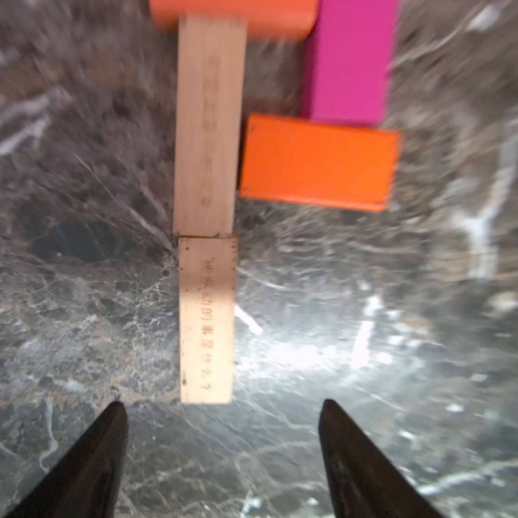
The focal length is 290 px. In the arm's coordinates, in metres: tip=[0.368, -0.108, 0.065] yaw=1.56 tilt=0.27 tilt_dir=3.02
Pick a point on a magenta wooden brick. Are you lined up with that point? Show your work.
Magenta wooden brick: at (352, 38)
Spot straight below the gripper: (217, 352)
Offset right in the picture ~ 0.050 m
Offset up in the picture ~ 0.119 m
Picture right, in the arm's axes = (cos(yaw), sin(yaw)) = (cos(1.56), sin(1.56)) = (0.011, 1.000)
Picture up, in the arm's axes = (-sin(yaw), cos(yaw)) = (-1.000, 0.011)
Move = offset right * picture right + offset up * picture up = 0.050 * (0.011, 1.000) + 0.119 * (-1.000, 0.011) = (-0.118, 0.051) m
Target = tip + move = (0.368, -0.108) + (-0.118, 0.051) = (0.250, -0.057) m
Distance to move = sqrt((-0.118)**2 + 0.051**2) = 0.129 m
Lined up (within 0.02 m)? 0.129 >= 0.02, so no
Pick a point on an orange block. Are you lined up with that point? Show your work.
Orange block: at (314, 164)
Spot straight below the gripper: (217, 352)
Offset right in the picture ~ 0.039 m
Offset up in the picture ~ 0.077 m
Picture right, in the arm's axes = (cos(yaw), sin(yaw)) = (cos(1.56), sin(1.56)) = (0.011, 1.000)
Picture up, in the arm's axes = (-sin(yaw), cos(yaw)) = (-1.000, 0.011)
Move = offset right * picture right + offset up * picture up = 0.039 * (0.011, 1.000) + 0.077 * (-1.000, 0.011) = (-0.077, 0.040) m
Target = tip + move = (0.368, -0.108) + (-0.077, 0.040) = (0.291, -0.068) m
Distance to move = sqrt((-0.077)**2 + 0.040**2) = 0.087 m
Lined up (within 0.02 m)? 0.087 >= 0.02, so no
